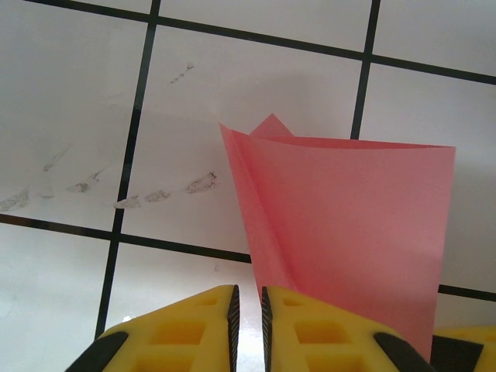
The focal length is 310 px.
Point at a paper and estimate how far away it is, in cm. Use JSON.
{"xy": [345, 216], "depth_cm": 13.8}
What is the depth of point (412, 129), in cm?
14.1
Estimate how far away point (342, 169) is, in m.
0.139
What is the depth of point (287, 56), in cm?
14.0
